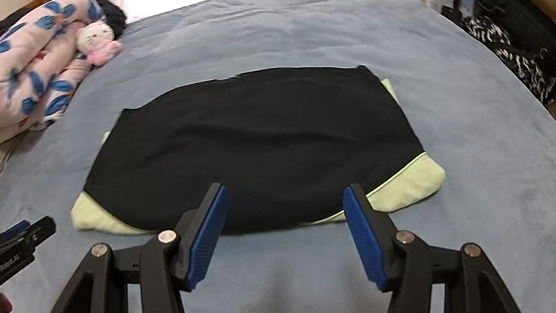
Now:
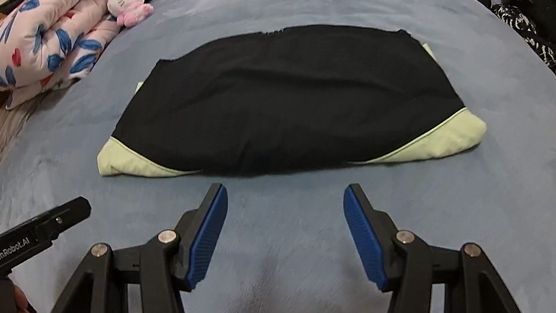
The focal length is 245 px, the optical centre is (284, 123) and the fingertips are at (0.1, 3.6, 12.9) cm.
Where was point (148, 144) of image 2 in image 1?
[115, 201]
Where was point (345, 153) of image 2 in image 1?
[294, 214]
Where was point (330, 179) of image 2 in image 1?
[279, 240]
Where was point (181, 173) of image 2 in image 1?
[146, 231]
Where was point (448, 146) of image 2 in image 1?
[401, 199]
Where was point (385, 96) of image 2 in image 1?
[337, 149]
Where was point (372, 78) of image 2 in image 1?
[324, 129]
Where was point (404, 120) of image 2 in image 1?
[356, 175]
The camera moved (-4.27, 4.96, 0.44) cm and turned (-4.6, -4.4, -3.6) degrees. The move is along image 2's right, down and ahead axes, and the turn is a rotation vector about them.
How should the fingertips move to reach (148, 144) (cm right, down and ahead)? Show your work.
In image 1: (115, 201)
Lens distortion: too large to triangulate
Depth by eye: about 29.3 cm
Right of the camera: about -18.5 cm
Down from the camera: about 2.8 cm
Offset = (right, down, depth) - fingertips = (-18.5, 2.8, 29.3) - (0.1, 3.6, 12.9) = (-18.6, -0.8, 16.4) cm
If I closed now, would that point be between the fingertips? no
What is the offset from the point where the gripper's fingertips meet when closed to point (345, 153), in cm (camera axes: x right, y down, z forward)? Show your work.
In image 1: (294, 214)
Lens distortion: too large to triangulate
Depth by eye: about 25.4 cm
Right of the camera: about 6.5 cm
Down from the camera: about 3.2 cm
Offset = (right, down, depth) - fingertips = (6.5, 3.2, 25.4) - (0.1, 3.6, 12.9) = (6.4, -0.4, 12.5) cm
If I closed now, would that point be between the fingertips? no
